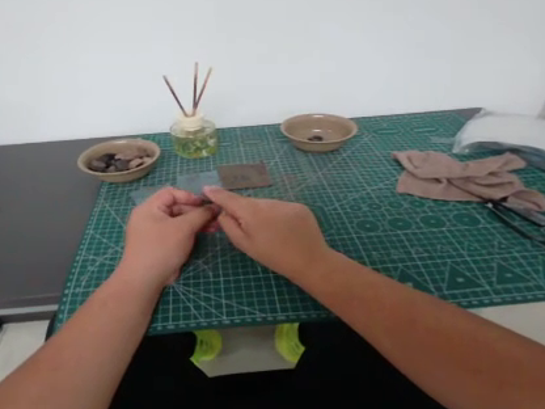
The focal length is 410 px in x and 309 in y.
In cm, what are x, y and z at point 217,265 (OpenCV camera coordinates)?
(-5.9, 8.2, 43.7)

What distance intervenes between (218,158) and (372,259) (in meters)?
0.294

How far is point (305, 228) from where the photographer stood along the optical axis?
0.391 metres

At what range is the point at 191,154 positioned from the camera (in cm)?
60.4

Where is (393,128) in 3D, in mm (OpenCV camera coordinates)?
(200, -171, 691)

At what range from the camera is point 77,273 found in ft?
1.390

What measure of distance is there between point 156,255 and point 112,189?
229 millimetres

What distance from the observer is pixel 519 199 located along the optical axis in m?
0.507

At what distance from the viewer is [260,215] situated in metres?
0.382

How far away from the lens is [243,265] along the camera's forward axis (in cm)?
43.7

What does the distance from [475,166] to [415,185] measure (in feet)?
0.286

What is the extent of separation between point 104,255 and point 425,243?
347 mm

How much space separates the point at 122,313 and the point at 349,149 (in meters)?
0.440

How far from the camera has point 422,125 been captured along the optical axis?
2.265 feet

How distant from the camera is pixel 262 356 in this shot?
109.0cm

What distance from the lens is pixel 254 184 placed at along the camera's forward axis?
55.8 centimetres

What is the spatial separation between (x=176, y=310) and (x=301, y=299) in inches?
4.64

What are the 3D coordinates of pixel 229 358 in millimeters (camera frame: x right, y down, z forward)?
(-110, 494, 1076)
